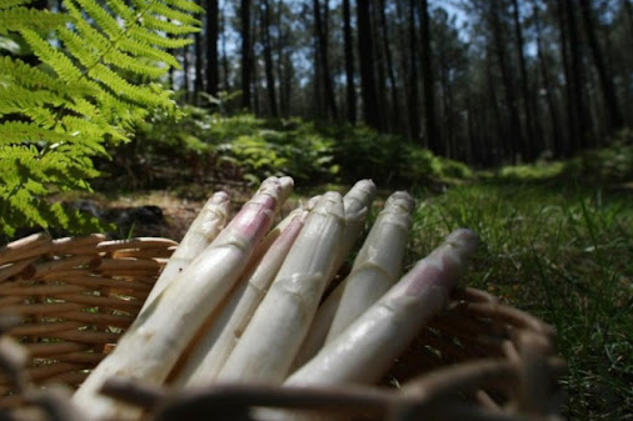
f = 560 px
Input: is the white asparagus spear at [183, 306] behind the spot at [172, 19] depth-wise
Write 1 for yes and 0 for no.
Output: 0
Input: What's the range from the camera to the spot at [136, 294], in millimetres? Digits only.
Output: 302
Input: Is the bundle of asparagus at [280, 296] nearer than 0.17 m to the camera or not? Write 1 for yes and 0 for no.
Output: 0
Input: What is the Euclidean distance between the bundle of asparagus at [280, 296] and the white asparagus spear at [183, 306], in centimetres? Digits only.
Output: 4.2
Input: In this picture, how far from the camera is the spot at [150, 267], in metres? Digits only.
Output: 0.299
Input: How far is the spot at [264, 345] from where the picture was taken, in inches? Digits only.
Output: 9.0
